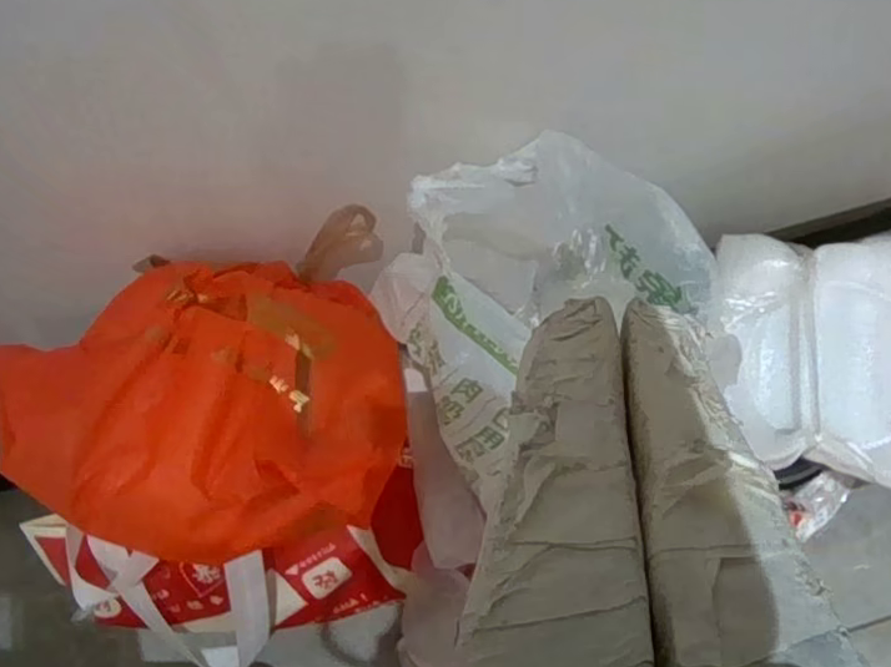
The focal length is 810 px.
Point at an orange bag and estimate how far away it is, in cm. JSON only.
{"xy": [202, 430], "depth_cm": 47.2}
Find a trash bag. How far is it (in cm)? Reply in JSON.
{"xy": [552, 231], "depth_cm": 60.9}
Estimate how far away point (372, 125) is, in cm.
52.9
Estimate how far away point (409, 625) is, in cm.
66.9
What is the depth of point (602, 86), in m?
0.559
